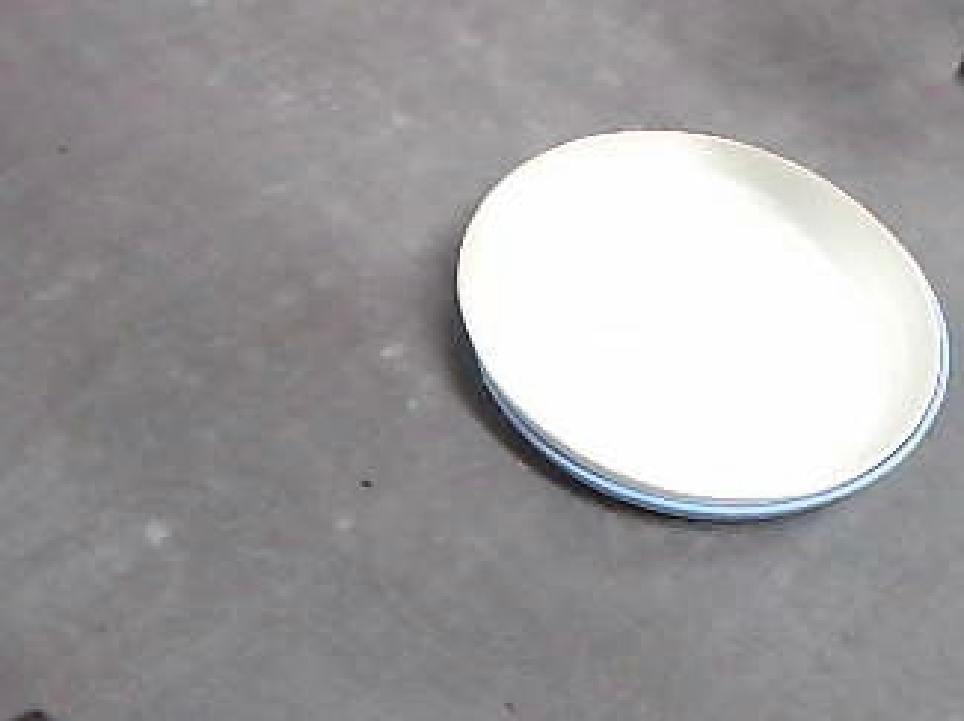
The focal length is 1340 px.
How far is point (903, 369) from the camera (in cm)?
55.0
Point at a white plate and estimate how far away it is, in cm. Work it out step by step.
Position in the image: (704, 313)
Edges: (461, 326), (944, 326)
Span in pixels = 944 - 461 = 483 px
Real span: about 19.9 cm
Depth = focal length * real span / span in pixels = 1340 * 19.9 / 483 = 55.2 cm
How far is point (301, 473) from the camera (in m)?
0.53
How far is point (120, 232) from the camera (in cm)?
59.9
